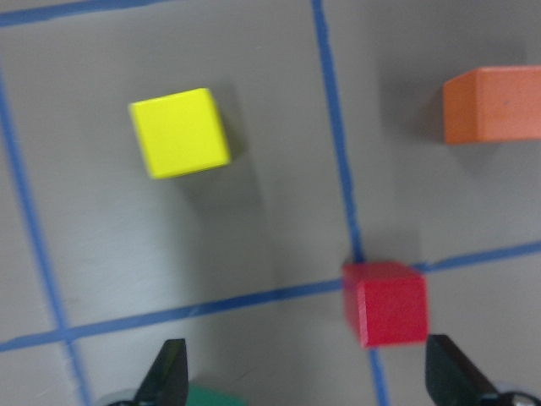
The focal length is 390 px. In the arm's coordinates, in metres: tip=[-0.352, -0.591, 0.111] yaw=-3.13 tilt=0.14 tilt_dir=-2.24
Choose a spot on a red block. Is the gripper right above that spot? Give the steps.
Red block: at (385, 306)
Spot straight below the gripper: (276, 280)
Gap right in the picture ≈ 0.066 m
Gap up in the picture ≈ -0.009 m
Picture right, in the arm's axes = (cos(yaw), sin(yaw)) = (cos(-3.13), sin(-3.13)) = (-1.000, -0.012)
Picture up, in the arm's axes = (-sin(yaw), cos(yaw)) = (0.012, -1.000)
Move = gap right × picture right + gap up × picture up = 0.066 × (-1.000, -0.012) + (-0.009) × (0.012, -1.000) = (-0.066, 0.008) m
Goal = tip + move = (-0.352, -0.591) + (-0.066, 0.008) = (-0.418, -0.583) m
Distance to move = √((-0.066)² + 0.008²) = 0.066 m
Lined up (within 0.02 m)? 0.066 ≥ 0.02, so no
